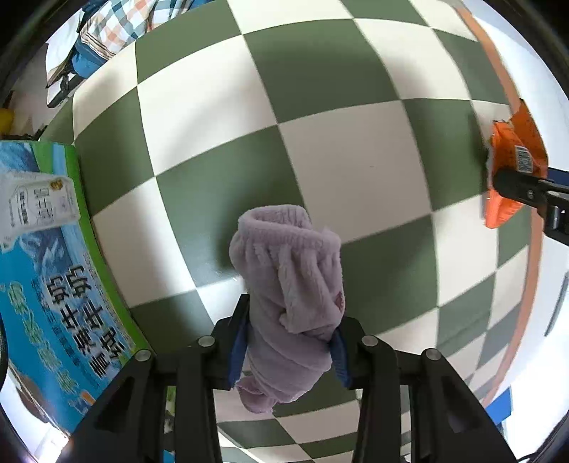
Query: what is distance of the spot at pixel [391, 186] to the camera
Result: 11.9 cm.
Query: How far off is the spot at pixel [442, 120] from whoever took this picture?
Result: 10.7 cm.
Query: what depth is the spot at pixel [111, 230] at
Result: 12.3 cm.
